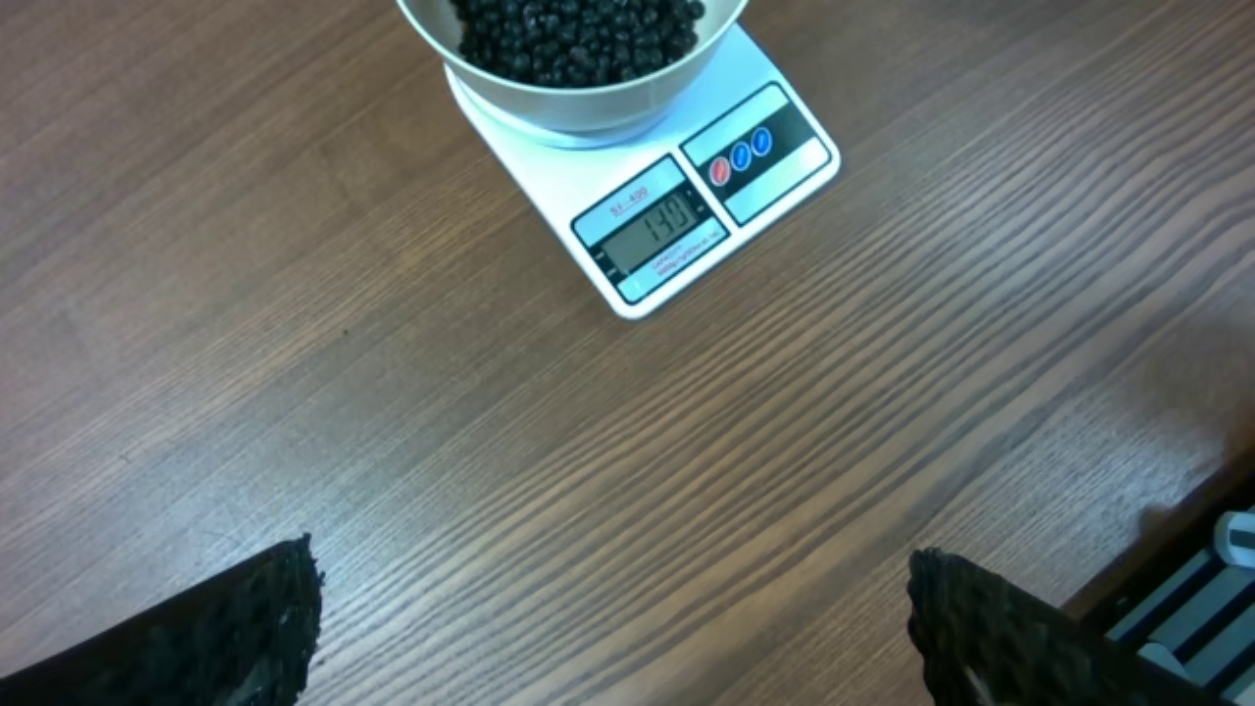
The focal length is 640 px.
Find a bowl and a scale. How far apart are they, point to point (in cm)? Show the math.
Bowl: at (599, 108), depth ≈ 27.4 cm
Scale: at (655, 195), depth ≈ 33.5 cm
Offset across the image ≈ 3.5 cm
Depth offset = 33.5 - 27.4 = 6.1 cm
Total distance = √(offset across the image² + depth offset²) = √(3.5² + 6.1²) = 7.0 cm
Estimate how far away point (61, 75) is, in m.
0.368
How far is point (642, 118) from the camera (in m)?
0.305
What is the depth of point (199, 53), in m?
0.370
